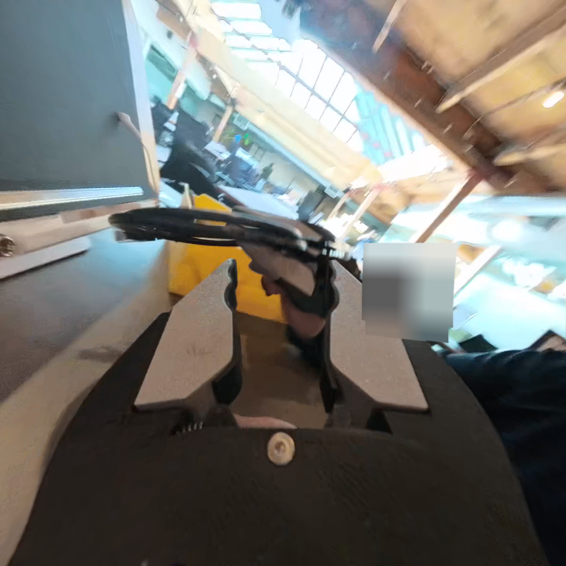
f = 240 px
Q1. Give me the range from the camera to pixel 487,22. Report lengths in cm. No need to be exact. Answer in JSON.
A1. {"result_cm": 246}

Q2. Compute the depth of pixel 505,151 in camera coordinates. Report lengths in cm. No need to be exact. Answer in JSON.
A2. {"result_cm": 357}

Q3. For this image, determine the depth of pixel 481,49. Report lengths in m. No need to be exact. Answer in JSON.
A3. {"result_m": 2.73}

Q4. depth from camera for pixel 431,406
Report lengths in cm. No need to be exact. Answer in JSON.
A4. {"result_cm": 6}

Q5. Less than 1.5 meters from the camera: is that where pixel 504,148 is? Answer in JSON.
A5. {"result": false}

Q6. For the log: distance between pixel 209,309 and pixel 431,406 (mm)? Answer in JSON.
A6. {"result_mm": 77}

